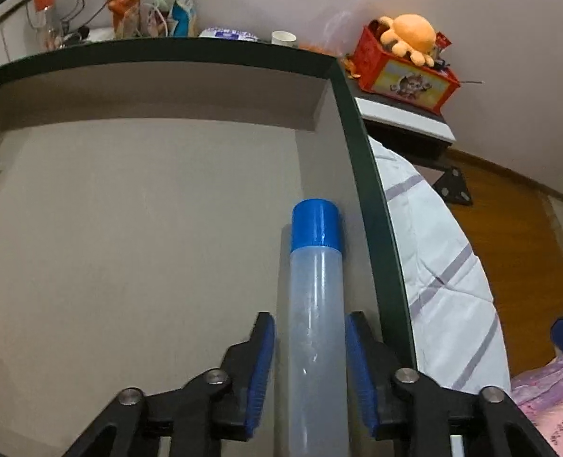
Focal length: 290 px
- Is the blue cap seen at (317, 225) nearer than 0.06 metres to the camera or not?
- No.
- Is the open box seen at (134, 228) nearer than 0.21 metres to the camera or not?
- Yes.
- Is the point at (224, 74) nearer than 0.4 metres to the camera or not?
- Yes.
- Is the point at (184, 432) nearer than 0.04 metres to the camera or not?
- No.
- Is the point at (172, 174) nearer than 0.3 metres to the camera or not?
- Yes.
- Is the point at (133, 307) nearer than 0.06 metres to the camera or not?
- No.
